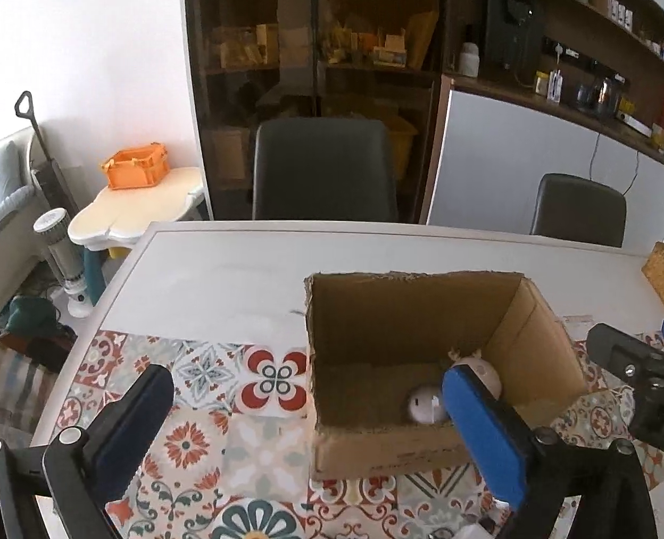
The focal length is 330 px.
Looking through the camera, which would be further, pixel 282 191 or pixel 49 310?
pixel 282 191

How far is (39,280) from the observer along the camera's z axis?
137.3 centimetres

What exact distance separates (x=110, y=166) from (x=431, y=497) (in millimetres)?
1610

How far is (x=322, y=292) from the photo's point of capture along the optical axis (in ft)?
0.97

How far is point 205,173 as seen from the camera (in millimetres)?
1136

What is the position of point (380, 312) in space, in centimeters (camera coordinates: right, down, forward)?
(4.8, 4.2, 31.6)

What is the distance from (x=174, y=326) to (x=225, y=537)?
0.969 ft

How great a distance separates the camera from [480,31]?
0.97 meters

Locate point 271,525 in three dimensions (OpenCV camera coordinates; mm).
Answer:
(-54, 247, 240)

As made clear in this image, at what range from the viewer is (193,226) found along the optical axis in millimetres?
608

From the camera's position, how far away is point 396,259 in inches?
21.88

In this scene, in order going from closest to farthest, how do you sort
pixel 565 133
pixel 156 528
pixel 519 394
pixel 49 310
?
pixel 156 528
pixel 519 394
pixel 49 310
pixel 565 133

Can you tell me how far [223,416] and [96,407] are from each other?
17.7 cm

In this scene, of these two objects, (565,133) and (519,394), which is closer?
(519,394)

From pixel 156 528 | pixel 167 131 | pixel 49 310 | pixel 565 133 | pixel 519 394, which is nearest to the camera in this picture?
pixel 156 528

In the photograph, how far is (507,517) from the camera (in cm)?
23.7

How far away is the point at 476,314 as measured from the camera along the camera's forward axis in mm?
333

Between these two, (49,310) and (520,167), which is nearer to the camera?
(49,310)

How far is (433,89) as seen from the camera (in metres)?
0.95

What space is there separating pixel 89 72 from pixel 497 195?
193.1 centimetres

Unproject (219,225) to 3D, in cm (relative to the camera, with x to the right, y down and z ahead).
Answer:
(-22.1, -8.9, 61.5)

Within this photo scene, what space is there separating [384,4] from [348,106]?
0.40 meters

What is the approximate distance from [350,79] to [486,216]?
0.68 m
